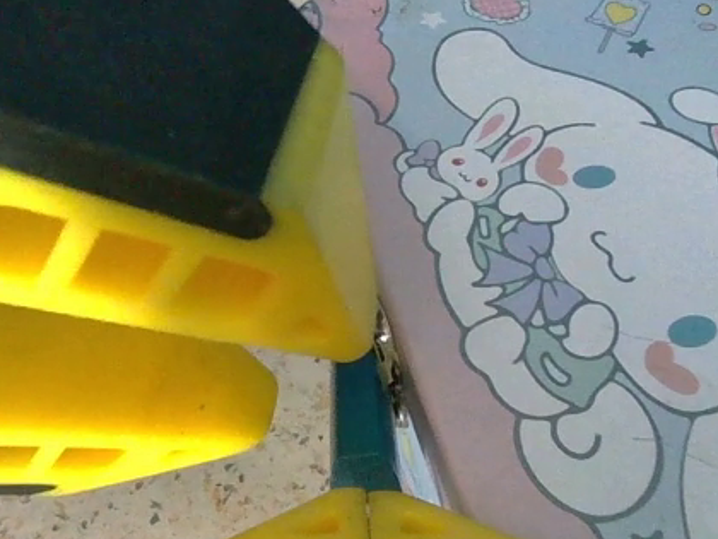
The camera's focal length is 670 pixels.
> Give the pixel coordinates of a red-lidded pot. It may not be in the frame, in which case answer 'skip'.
skip
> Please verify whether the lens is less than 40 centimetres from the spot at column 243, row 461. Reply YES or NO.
YES
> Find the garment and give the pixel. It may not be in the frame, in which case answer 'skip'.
skip
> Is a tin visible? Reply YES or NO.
YES
